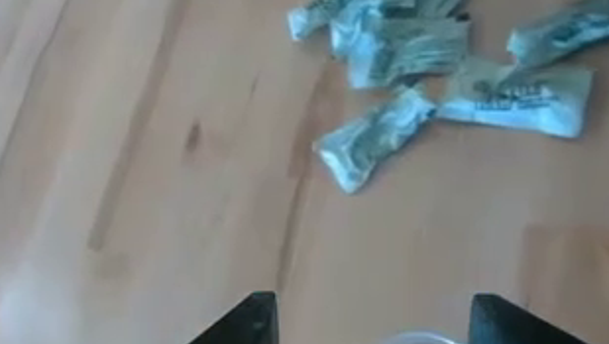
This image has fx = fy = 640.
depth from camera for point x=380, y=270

Depth: 0.258 m.

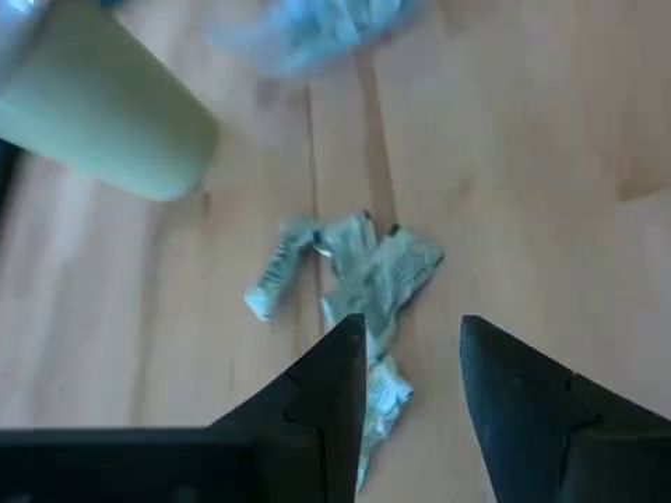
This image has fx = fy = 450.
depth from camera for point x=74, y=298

Depth: 0.336 m.

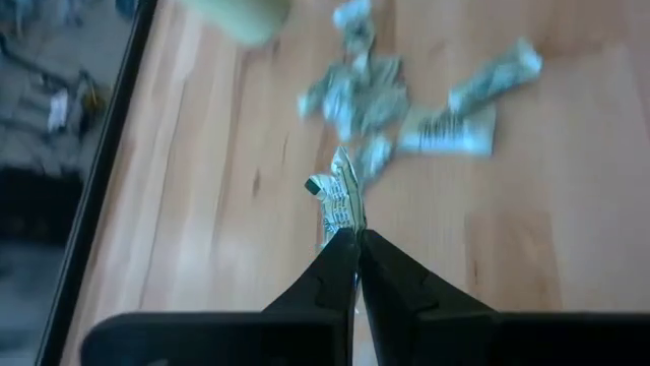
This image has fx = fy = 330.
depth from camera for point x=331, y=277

Depth: 0.071 m.

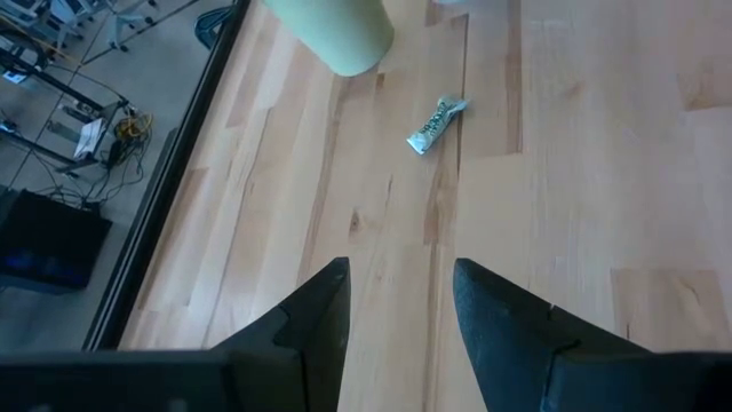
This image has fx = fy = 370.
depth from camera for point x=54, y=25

Depth: 3.325 m.

